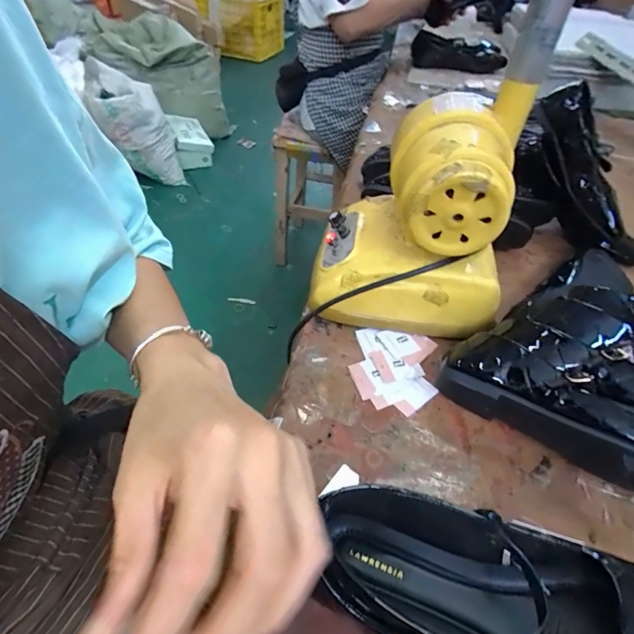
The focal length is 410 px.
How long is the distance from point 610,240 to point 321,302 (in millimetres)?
406

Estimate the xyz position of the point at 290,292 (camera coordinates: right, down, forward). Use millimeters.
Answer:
(-121, -111, 1837)

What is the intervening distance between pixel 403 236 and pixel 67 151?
341mm

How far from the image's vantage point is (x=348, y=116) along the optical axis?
1.111 meters

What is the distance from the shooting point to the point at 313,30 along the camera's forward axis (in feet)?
3.475

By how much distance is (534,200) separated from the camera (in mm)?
562

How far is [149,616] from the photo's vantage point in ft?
0.434

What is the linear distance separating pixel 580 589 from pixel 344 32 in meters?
1.181

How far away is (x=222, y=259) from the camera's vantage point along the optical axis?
1.949 m

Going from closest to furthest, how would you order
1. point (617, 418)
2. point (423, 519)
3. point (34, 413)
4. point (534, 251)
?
point (34, 413), point (423, 519), point (617, 418), point (534, 251)

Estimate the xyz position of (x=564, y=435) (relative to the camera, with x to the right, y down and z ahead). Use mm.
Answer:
(209, 100, 342)

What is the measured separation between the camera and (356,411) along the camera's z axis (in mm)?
400

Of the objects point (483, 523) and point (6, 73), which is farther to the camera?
point (483, 523)

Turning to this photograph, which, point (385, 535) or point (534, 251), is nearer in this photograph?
point (385, 535)

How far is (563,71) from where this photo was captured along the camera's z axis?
0.887 meters

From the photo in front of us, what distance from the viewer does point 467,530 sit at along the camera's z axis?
0.886ft

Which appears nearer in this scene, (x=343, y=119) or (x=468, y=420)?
(x=468, y=420)

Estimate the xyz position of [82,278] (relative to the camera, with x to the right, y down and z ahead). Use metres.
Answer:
(-0.145, -0.024, 0.250)

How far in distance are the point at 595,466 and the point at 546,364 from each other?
10.0cm

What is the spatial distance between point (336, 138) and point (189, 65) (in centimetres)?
148.2

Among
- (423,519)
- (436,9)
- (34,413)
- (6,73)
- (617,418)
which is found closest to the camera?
(6,73)

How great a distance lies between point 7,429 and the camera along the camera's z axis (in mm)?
229

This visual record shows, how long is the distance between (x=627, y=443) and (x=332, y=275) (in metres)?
0.301
